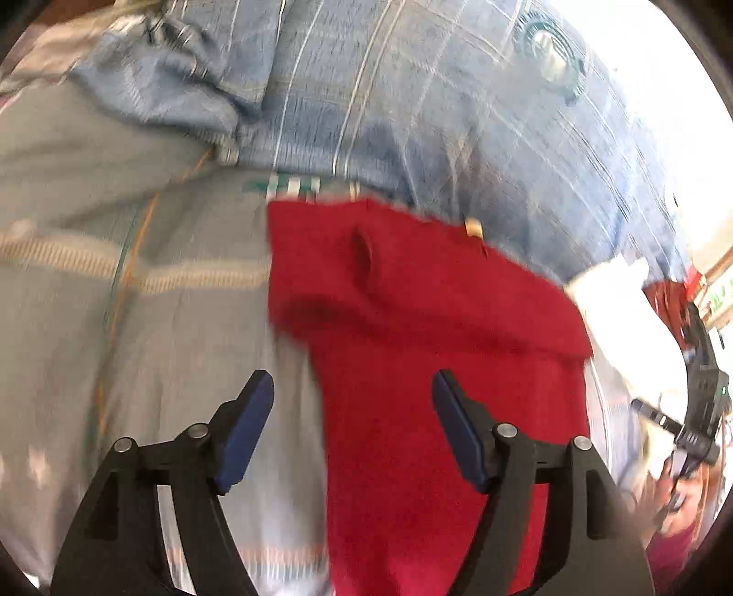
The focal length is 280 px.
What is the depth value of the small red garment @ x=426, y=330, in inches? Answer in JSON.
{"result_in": 8.3}
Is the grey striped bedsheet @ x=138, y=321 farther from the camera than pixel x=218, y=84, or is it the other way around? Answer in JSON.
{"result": "pixel x=218, y=84"}
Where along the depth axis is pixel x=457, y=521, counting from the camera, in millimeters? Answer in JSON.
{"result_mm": 140}
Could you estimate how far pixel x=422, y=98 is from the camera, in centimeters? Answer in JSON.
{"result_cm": 26.1}
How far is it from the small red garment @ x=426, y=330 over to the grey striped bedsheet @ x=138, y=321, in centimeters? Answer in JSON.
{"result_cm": 21.0}
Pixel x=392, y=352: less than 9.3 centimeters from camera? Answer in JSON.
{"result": false}
